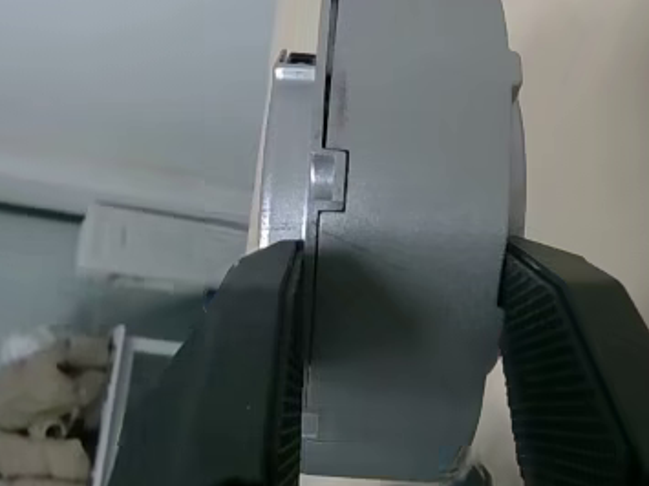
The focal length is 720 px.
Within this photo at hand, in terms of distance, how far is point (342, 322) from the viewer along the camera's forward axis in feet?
0.31

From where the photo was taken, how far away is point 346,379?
99 mm

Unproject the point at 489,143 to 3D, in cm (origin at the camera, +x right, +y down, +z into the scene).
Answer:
(2.1, -1.3, 9.3)

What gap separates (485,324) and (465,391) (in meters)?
0.01

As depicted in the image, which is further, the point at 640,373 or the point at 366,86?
the point at 366,86

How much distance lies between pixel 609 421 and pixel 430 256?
3.1 cm

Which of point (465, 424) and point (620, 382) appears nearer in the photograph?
point (620, 382)

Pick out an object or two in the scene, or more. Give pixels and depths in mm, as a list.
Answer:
- lid (289, 139): 99 mm

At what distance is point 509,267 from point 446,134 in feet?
0.06

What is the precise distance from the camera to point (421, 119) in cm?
9.4

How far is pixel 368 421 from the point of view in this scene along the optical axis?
10.2 centimetres

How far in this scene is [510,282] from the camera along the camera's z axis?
0.297 feet

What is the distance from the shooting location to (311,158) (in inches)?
3.64

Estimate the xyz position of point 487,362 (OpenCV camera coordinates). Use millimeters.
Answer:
(21, 15, 97)

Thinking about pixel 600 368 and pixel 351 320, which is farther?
pixel 351 320

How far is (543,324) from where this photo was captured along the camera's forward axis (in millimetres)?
80

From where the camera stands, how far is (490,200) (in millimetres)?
91
